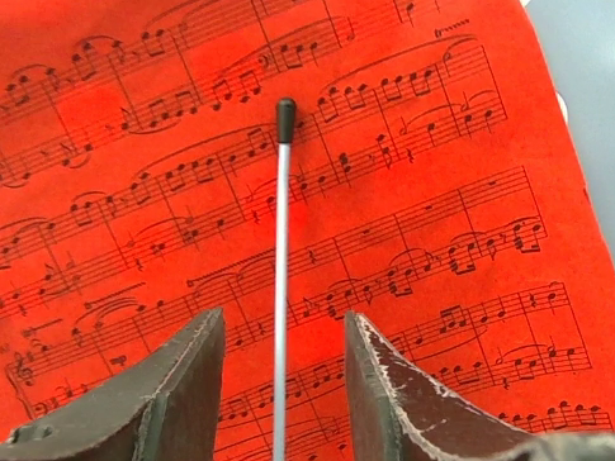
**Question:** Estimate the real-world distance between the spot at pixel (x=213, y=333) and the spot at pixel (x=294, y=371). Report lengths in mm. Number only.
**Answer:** 45

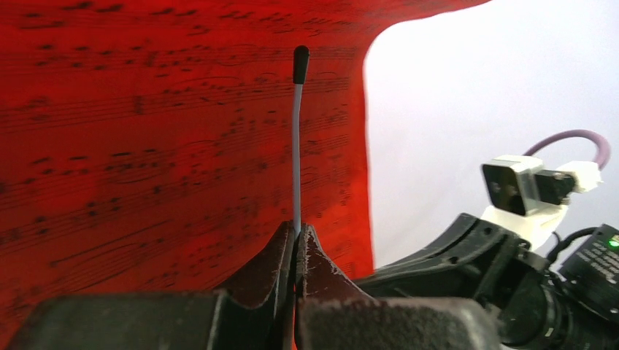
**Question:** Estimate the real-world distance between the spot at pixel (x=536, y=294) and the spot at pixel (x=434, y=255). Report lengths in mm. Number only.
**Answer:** 78

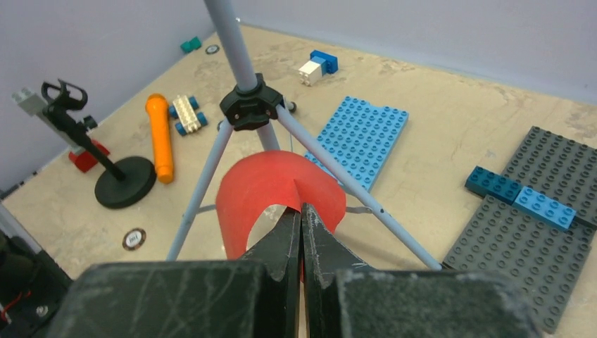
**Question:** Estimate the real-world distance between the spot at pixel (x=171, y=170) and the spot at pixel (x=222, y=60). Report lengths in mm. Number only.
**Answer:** 362

